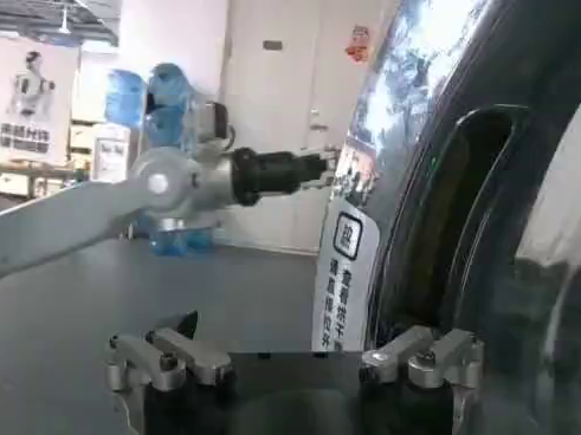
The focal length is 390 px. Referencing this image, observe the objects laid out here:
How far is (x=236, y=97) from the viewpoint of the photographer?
82.78 inches

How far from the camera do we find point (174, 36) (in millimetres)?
2046

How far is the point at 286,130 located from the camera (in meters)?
2.127

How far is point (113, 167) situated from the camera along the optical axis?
1931 millimetres

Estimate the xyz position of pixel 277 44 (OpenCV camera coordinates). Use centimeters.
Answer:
(-7.2, -90.8, 206.9)

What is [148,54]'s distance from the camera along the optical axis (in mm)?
2057

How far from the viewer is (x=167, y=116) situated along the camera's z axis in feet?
6.529

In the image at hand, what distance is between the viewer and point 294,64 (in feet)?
6.839

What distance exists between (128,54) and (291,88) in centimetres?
89.2

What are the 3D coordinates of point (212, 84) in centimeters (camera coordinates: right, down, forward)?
(-42.1, -71.1, 208.7)

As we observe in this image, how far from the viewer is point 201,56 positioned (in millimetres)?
2066

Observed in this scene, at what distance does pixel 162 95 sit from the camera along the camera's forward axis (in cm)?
195.7

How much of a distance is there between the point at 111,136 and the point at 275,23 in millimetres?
1025

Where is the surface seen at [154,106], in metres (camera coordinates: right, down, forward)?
(-0.705, -0.570, 1.992)
